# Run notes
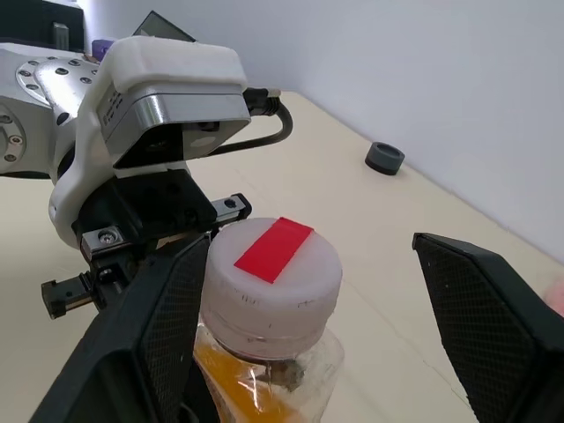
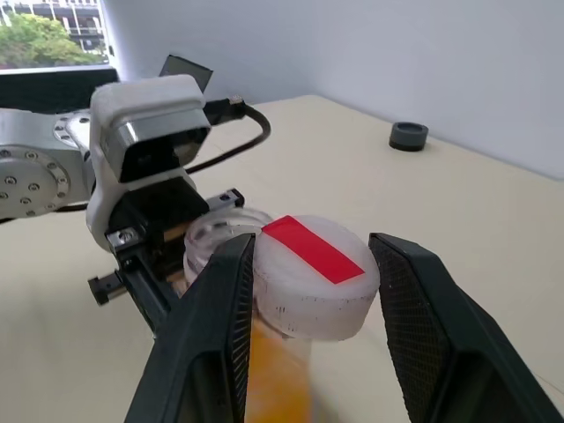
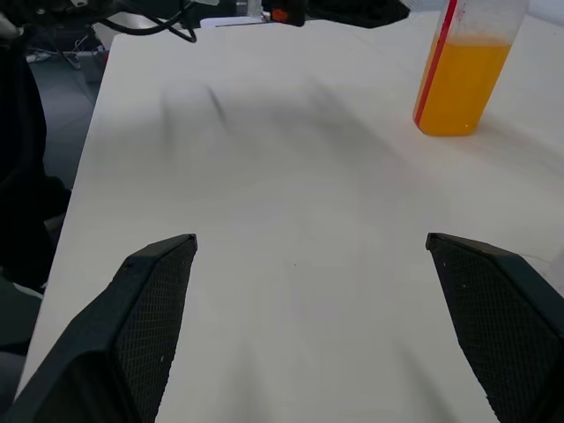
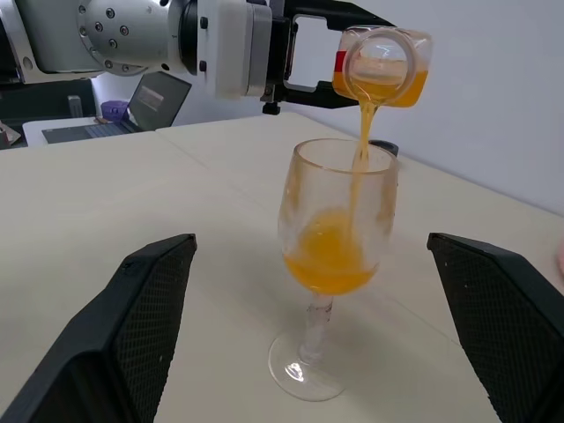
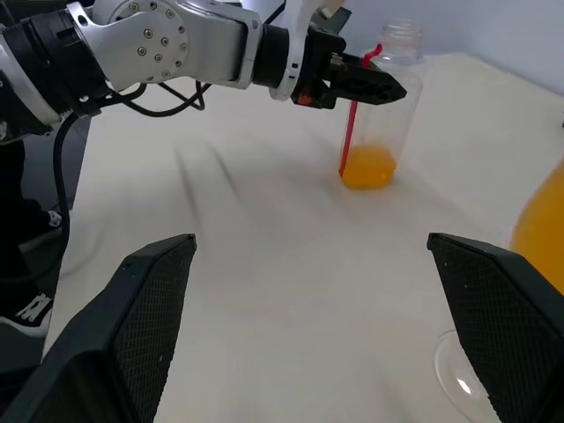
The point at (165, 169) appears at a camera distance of 38.5 cm.
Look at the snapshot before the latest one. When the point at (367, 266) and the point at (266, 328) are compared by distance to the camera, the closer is the point at (367, 266).
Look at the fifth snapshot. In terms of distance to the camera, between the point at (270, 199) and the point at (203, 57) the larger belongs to the point at (270, 199).
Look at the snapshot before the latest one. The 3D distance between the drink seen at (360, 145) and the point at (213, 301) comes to 20.0 cm.
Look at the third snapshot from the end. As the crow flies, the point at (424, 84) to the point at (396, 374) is 26.4 cm.
